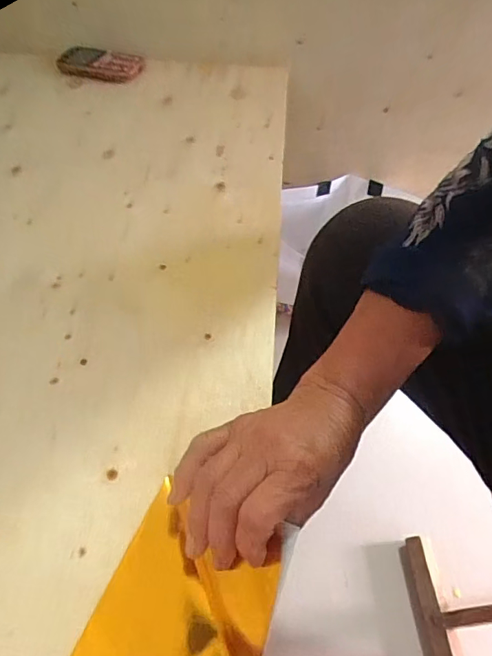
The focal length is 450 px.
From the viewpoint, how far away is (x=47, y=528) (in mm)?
314

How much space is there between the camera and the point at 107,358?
398 millimetres

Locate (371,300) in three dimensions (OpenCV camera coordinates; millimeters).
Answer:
(92, -20, 332)

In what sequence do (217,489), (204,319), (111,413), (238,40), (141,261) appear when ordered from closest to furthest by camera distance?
(217,489), (111,413), (204,319), (141,261), (238,40)

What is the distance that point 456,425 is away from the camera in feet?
1.36

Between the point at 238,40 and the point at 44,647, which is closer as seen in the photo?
the point at 44,647

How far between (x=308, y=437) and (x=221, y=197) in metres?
0.36

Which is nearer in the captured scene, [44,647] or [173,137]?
[44,647]

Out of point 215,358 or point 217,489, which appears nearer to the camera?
point 217,489

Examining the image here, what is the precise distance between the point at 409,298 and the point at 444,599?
52.0cm

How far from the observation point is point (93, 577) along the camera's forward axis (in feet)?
0.97

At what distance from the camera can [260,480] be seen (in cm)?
26.1

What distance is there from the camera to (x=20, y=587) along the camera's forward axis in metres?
0.29

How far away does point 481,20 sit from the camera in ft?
2.40

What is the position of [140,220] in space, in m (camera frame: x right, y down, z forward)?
(-0.119, -0.121, 0.513)

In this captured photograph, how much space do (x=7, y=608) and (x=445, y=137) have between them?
37.74 inches

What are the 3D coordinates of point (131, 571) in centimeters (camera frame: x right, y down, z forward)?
(-7.5, 15.8, 29.3)

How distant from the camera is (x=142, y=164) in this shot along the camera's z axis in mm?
580

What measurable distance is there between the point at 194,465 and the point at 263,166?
0.42 metres

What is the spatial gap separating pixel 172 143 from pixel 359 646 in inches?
28.62

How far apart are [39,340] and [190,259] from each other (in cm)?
16.7

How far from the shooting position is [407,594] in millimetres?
649

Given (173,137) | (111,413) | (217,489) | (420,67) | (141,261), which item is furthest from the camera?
(420,67)
